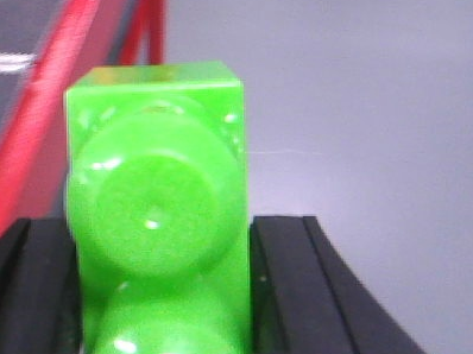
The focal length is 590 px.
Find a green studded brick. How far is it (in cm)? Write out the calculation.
Pixel: (156, 175)
Edge pixels: (71, 235), (247, 229)
Size in pixels = sqrt((247 - 71)^2 + (235 - 229)^2) = 176 px
Real size: about 3.1 cm
Distance = focal length * real size / size in pixels = 590 * 3.1 / 176 = 10.4 cm
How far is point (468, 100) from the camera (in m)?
1.618
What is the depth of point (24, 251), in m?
0.104
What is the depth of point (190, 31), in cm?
182.1
